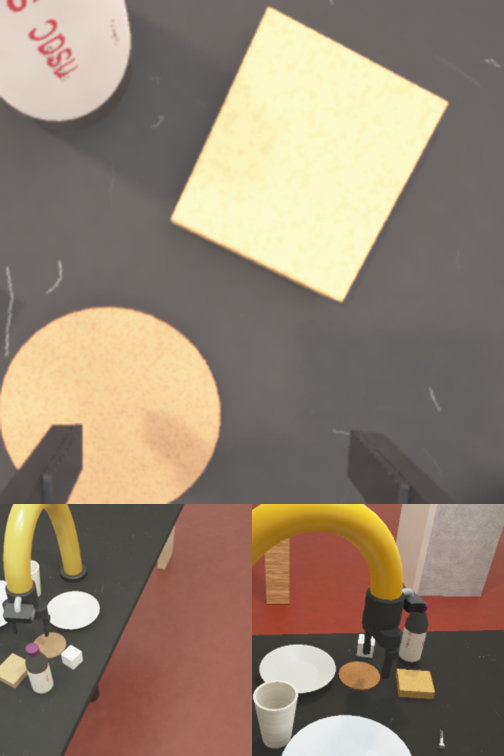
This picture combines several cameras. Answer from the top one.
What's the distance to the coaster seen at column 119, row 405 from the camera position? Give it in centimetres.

The coaster seen at column 119, row 405 sits about 17.7 centimetres away.

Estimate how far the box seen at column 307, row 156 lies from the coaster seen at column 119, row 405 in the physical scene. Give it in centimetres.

About 12.0 centimetres.

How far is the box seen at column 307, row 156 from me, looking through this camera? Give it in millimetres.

Somewhere near 172 millimetres.

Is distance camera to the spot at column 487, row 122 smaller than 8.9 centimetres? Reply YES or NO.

NO

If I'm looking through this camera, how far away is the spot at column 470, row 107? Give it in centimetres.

About 20.4 centimetres from the camera.

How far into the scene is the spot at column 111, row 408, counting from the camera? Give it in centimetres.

I'd say 17.6 centimetres.

